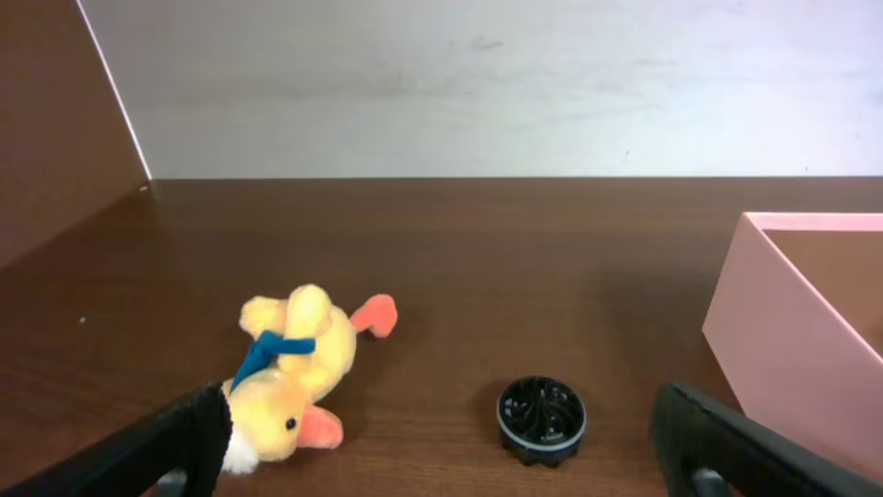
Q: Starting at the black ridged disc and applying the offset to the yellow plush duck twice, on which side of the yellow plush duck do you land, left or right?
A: Left
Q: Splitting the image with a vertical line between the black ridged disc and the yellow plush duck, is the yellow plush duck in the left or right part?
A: Left
